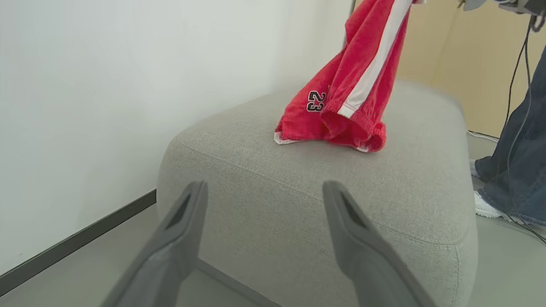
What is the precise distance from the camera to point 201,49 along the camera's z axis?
82.2cm

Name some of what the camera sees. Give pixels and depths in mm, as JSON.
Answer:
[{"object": "seat", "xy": [308, 192], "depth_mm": 435}]

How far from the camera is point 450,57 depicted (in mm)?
1646

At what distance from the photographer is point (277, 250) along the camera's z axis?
452 mm

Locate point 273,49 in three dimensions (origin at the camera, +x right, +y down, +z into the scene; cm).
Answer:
(0.1, -41.8, 115.9)

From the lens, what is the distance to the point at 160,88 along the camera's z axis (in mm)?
750

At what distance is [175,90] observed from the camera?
79.8cm

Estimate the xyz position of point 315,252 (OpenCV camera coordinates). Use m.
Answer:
(0.061, 0.144, 0.423)

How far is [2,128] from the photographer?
18.87 inches

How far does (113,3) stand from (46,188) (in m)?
0.401

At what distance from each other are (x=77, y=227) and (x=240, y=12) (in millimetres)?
750

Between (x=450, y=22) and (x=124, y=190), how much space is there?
1.820 meters

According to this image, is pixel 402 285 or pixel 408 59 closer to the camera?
pixel 402 285

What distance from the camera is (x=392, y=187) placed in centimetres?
42.4

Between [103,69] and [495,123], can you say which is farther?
[495,123]

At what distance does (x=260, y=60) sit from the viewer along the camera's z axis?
1.107 metres

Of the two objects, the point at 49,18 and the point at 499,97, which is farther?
the point at 499,97

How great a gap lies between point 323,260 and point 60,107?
0.564 meters
